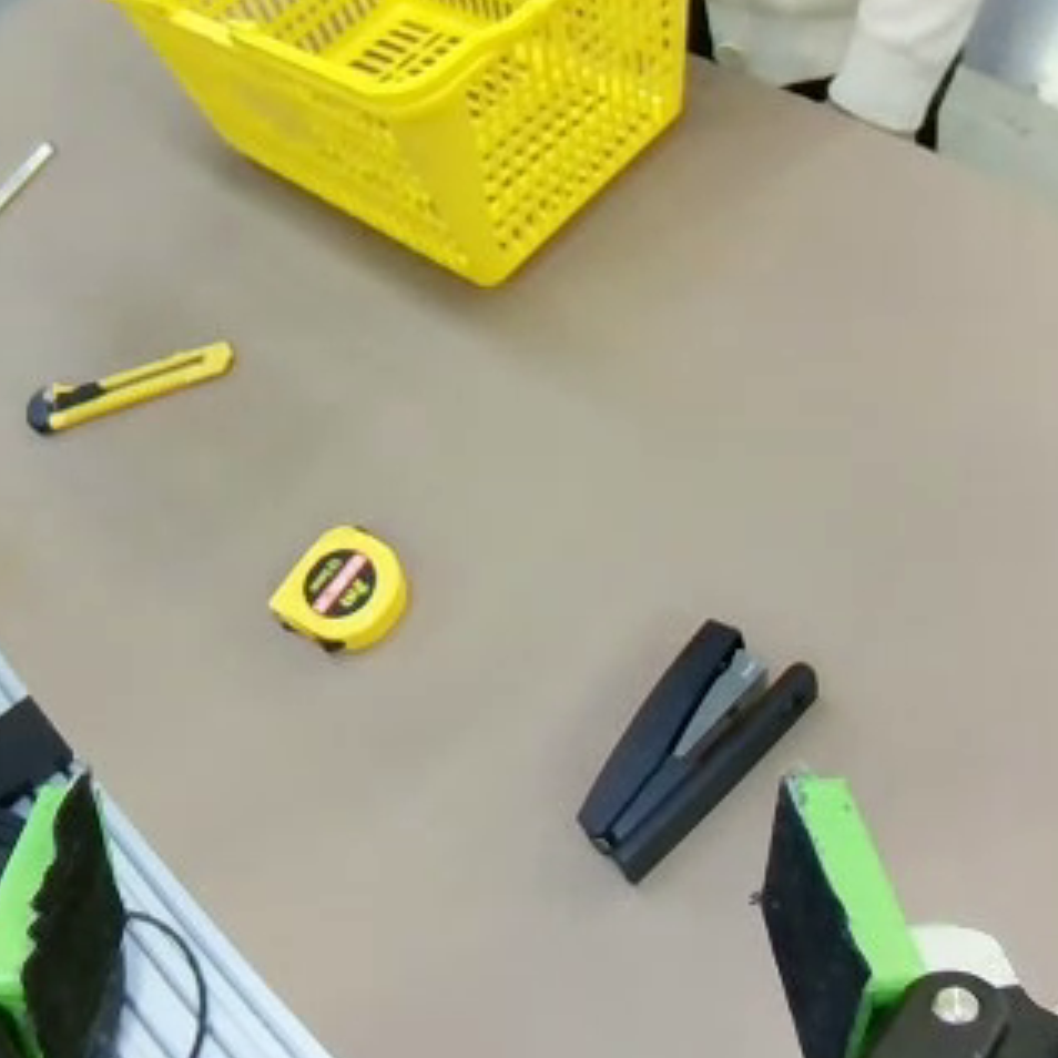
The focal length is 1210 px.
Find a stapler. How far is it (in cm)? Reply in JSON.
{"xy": [716, 703], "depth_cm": 51.2}
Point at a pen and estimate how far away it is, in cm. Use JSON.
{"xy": [14, 184], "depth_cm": 93.2}
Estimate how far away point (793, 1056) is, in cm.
43.5
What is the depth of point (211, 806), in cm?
57.7
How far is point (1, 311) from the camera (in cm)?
84.7
